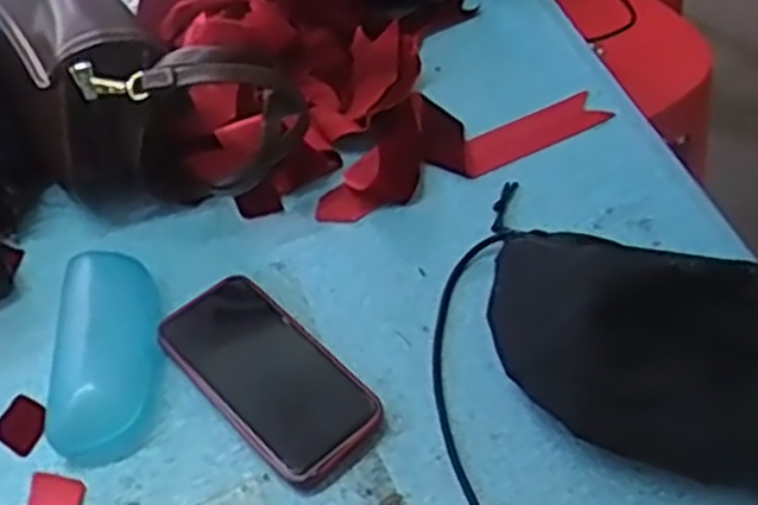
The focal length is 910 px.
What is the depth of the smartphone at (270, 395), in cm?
60.9
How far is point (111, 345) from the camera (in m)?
0.604
